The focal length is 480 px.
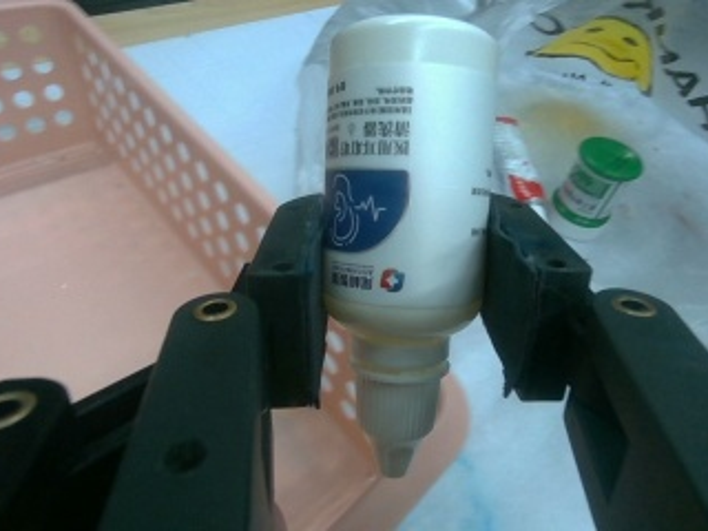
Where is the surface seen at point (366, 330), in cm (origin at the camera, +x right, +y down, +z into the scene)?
(0.2, 1.2, 9.0)

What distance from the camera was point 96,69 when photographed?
250mm

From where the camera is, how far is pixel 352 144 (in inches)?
3.29

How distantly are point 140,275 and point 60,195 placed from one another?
0.076 metres

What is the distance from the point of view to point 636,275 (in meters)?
0.291

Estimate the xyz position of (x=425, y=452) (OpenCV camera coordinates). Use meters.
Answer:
(0.019, 0.049, 0.126)

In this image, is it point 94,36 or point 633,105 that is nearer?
point 94,36

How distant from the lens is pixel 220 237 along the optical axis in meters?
0.218

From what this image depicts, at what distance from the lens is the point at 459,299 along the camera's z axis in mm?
86

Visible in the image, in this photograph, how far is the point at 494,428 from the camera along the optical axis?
0.219m

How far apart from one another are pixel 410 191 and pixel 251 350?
0.036 m

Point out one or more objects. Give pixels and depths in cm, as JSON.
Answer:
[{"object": "red-capped tube", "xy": [518, 167], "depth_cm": 32.5}, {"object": "pink perforated basket", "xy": [40, 253], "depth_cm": 24.8}, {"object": "white squeeze bottle", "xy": [408, 167], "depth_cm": 7.8}, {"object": "small green-capped bottle", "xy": [594, 182], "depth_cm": 27.7}]

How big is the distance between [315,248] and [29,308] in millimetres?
205

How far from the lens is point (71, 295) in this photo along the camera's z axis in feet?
0.770

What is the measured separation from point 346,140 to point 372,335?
0.118ft

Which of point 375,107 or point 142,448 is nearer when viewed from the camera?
point 142,448

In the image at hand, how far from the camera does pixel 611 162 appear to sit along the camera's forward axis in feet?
0.898

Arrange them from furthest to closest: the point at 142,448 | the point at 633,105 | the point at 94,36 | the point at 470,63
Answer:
the point at 633,105, the point at 94,36, the point at 470,63, the point at 142,448
